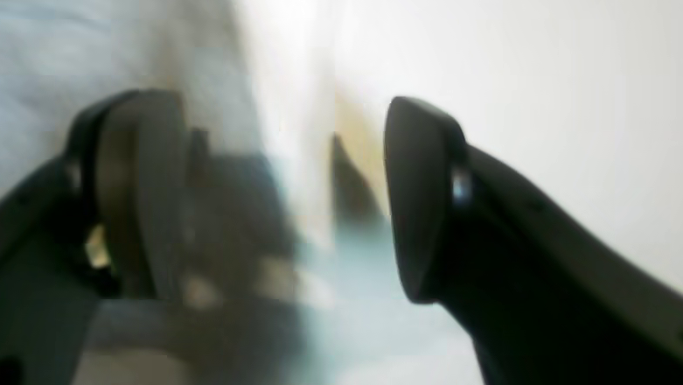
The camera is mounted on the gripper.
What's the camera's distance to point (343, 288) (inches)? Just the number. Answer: 7.9
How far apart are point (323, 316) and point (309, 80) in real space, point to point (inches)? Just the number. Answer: 3.8
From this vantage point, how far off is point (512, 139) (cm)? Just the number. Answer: 19.8
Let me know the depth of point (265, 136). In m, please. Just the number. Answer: 0.185
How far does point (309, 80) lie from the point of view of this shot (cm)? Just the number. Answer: 18.4
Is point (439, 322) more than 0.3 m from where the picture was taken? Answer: no
